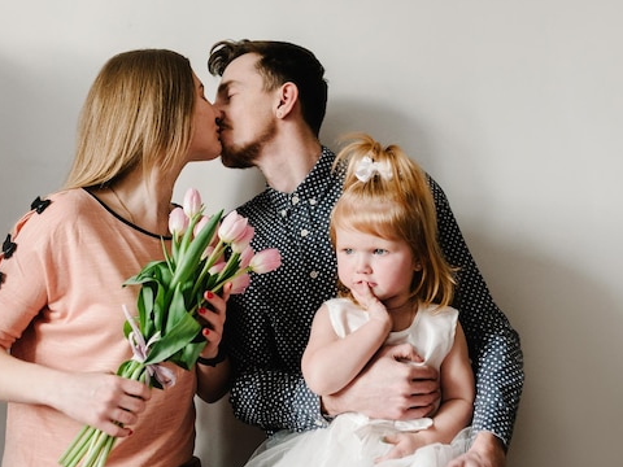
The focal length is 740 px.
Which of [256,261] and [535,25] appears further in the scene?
[535,25]

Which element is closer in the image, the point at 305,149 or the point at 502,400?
the point at 502,400

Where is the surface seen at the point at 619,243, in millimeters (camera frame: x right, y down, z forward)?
(796, 25, 1911)

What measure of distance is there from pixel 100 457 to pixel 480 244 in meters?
1.10

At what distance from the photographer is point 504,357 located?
161cm

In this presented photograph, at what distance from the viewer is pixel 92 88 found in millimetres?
1631

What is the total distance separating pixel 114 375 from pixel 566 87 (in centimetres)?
136

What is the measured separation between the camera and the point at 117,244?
1.53m

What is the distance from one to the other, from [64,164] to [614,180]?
4.67ft

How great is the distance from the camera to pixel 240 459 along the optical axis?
6.29ft

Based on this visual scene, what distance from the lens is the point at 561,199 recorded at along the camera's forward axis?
6.33 feet

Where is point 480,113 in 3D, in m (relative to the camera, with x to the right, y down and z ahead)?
(0.45, -0.32, 1.97)

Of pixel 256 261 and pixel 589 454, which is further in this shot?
pixel 589 454

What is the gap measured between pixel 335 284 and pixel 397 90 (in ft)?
1.92

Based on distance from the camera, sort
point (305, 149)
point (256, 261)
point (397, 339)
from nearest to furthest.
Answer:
point (256, 261) < point (397, 339) < point (305, 149)

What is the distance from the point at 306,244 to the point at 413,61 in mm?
610

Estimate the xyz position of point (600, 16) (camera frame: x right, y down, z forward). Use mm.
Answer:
(763, -574, 1962)

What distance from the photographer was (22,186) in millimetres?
1870

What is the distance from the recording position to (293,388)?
1660mm

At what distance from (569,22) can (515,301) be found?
75cm

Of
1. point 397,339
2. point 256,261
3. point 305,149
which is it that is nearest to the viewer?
point 256,261

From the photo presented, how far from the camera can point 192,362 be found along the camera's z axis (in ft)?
4.25

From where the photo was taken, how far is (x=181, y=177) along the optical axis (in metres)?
1.97
